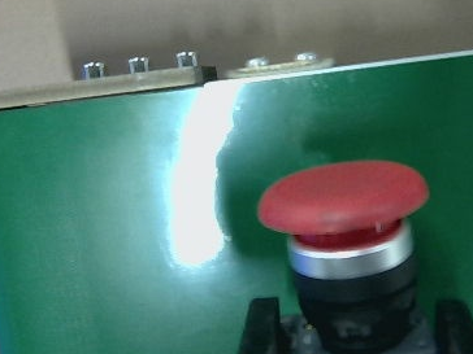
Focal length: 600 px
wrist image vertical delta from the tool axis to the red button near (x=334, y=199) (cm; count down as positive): -4.0
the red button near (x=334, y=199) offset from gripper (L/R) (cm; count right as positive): -0.9
